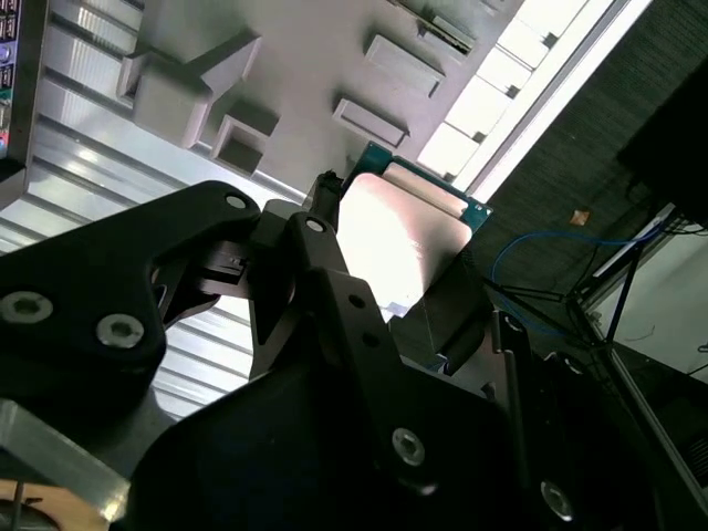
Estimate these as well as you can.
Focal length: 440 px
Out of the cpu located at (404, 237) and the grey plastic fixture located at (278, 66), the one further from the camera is the grey plastic fixture.
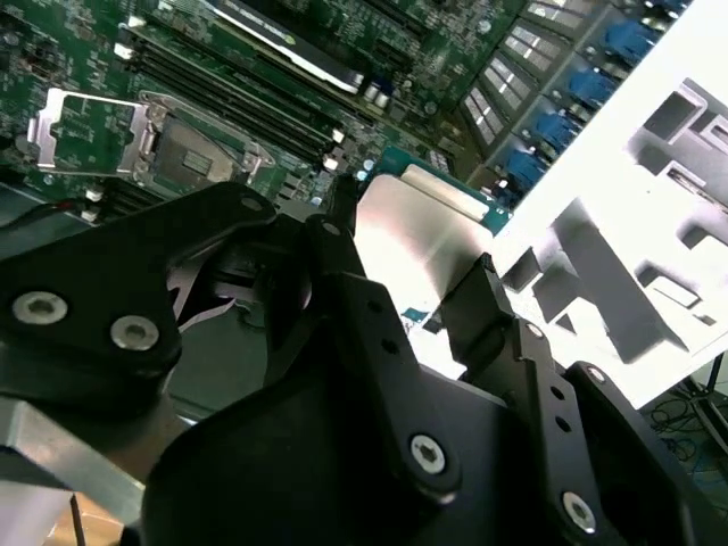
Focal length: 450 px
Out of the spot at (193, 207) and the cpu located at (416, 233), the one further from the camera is the cpu located at (416, 233).
